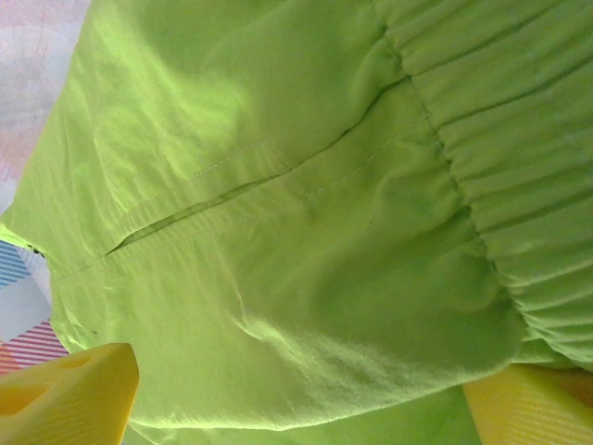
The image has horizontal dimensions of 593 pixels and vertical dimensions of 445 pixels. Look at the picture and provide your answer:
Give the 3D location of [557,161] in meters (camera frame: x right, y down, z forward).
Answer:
(0.044, -0.010, 0.060)

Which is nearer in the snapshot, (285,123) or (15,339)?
(285,123)

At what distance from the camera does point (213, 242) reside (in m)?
0.12

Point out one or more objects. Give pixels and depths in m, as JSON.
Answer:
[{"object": "gathered waistband", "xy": [500, 139], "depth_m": 0.063}]

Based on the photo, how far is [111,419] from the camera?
82 mm

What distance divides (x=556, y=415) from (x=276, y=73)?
8.8cm

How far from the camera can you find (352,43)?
0.08 metres

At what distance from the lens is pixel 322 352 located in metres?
0.09

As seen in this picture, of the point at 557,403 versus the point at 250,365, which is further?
the point at 250,365

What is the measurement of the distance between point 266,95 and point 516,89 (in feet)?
0.18

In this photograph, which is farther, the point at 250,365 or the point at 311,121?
the point at 250,365

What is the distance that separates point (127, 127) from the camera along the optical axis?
0.14m

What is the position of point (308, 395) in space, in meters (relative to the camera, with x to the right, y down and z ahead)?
(0.004, 0.046, 0.097)

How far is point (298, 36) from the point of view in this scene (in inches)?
3.20

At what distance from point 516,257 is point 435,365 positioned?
27mm

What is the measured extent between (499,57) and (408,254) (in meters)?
0.04

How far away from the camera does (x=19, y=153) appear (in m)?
0.34

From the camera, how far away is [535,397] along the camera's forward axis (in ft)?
0.22
